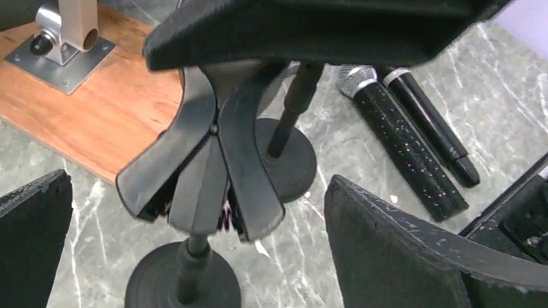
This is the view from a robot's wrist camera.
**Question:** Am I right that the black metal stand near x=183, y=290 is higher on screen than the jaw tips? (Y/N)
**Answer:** N.

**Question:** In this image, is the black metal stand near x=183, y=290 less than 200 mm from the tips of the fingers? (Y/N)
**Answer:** N.

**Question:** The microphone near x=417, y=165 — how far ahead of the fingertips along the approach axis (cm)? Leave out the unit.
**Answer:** 20.9

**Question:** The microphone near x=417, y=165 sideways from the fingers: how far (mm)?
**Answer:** right by 242

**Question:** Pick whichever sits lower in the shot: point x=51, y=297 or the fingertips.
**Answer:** Point x=51, y=297.

